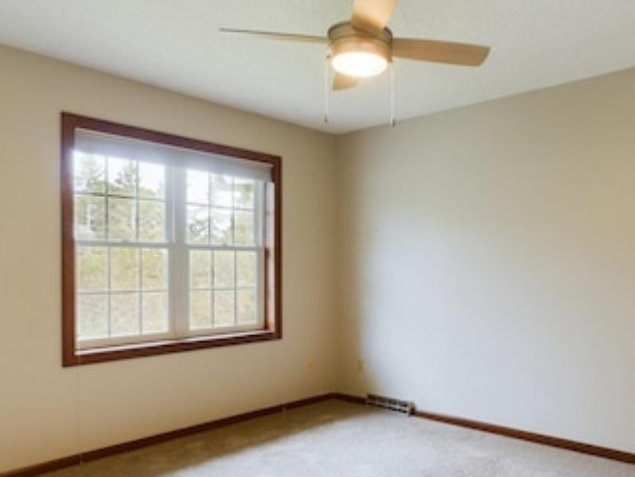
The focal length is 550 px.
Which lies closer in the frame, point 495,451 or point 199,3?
point 199,3

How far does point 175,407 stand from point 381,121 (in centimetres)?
280

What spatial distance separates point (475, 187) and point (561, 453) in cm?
198

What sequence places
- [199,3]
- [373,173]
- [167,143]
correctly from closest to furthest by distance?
[199,3] < [167,143] < [373,173]

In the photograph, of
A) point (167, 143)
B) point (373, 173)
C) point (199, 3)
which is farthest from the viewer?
point (373, 173)

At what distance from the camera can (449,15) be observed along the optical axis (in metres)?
2.72

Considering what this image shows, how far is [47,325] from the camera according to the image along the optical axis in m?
3.56

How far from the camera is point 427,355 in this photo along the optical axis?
4.42m

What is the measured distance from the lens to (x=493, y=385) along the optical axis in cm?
396

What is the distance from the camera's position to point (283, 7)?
2729 millimetres

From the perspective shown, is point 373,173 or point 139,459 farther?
point 373,173

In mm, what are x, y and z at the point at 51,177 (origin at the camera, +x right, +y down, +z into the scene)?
(-1571, -361, 3585)

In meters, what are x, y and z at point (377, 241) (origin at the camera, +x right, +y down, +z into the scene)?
(0.56, 0.03, 4.87)

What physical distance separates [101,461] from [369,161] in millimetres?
3068

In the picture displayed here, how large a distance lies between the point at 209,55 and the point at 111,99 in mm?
858

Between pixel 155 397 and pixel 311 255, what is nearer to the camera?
pixel 155 397

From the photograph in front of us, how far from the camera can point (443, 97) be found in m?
4.02

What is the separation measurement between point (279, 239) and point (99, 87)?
1.76 metres

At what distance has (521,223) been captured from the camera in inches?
151

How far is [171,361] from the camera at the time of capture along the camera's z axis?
13.4ft

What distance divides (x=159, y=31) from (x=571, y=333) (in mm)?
3113

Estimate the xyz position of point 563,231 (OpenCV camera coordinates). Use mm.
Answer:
(1700, -44, 3602)

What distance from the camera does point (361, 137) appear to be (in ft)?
16.5
